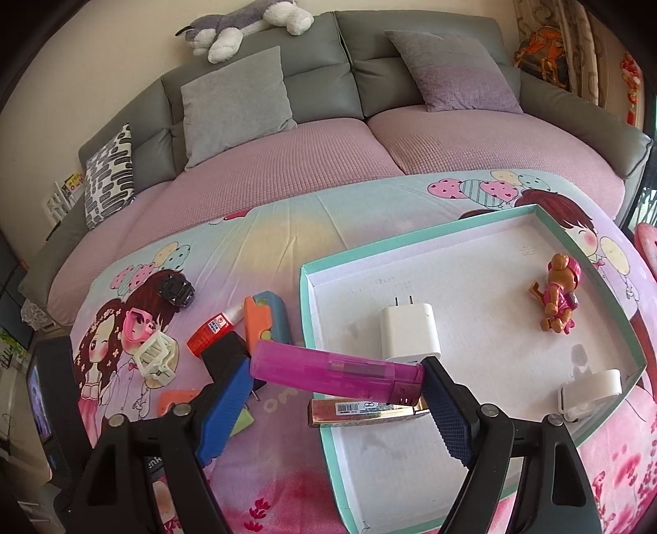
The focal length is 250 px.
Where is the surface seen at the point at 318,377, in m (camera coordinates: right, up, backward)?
(-0.007, -0.037, -0.104)

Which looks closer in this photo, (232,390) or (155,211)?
(232,390)

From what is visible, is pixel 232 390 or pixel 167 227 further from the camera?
pixel 167 227

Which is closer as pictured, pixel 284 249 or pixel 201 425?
pixel 201 425

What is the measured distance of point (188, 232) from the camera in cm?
39.3

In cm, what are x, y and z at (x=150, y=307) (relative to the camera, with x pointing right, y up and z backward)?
(-25.8, -2.4, -28.9)

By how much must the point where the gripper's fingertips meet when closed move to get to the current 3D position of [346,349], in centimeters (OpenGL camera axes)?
(1.0, -1.1, -7.2)

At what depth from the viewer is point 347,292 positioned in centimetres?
23.5

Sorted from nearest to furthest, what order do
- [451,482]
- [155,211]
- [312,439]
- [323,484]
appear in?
1. [451,482]
2. [323,484]
3. [312,439]
4. [155,211]

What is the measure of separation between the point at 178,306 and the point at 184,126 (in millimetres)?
754

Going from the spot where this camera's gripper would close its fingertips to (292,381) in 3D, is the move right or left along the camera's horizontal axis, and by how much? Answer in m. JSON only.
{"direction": "left", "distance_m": 0.019}

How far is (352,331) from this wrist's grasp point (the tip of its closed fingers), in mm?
82

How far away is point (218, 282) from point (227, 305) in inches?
1.70

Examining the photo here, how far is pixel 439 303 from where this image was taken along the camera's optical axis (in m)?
0.21

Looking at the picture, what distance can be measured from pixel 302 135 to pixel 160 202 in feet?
1.48

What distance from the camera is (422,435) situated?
14.7cm

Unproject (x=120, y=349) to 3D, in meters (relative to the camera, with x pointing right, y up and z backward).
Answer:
(-0.303, -0.084, -0.256)

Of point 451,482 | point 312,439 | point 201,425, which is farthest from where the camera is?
point 312,439

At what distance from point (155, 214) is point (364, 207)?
1.854 feet

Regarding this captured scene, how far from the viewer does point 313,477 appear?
0.14m

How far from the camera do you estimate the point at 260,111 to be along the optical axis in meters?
0.62

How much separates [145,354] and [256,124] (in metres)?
0.71

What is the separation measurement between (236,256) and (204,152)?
60.3cm

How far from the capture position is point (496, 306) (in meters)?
0.19

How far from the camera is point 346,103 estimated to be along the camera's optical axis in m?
0.71

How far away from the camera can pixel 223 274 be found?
293 millimetres

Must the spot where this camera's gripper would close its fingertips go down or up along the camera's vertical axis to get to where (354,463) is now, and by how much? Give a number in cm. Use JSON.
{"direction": "down", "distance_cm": 8.3}
